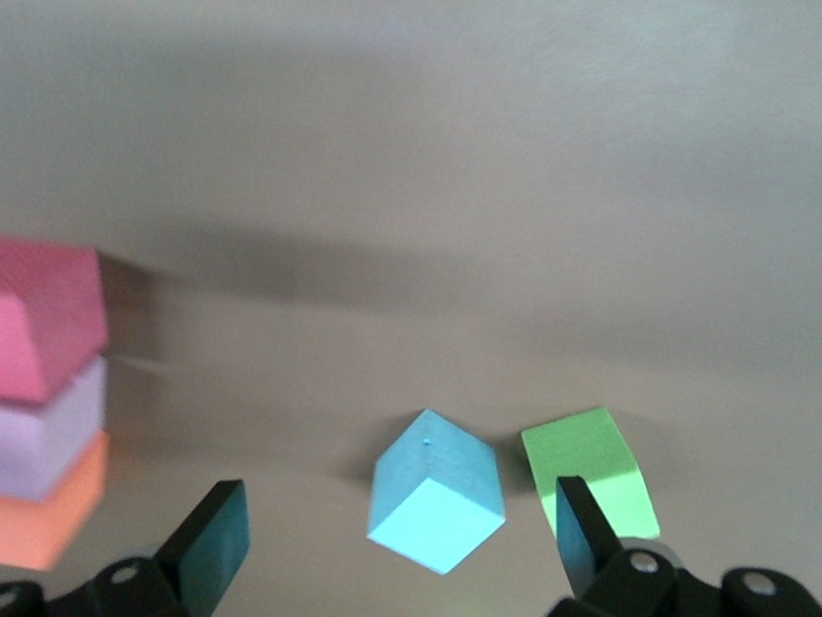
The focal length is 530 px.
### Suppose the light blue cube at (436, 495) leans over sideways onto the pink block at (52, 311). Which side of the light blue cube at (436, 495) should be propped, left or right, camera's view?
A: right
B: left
B: left

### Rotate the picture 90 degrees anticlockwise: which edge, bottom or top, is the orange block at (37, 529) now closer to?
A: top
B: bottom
B: bottom

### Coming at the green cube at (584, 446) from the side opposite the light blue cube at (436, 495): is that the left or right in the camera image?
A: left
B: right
B: right

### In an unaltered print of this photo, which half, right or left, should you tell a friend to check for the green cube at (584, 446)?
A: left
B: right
B: right

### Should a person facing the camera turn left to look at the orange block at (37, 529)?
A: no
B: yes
A: no

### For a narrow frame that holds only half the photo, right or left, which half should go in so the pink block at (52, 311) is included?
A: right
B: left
B: left

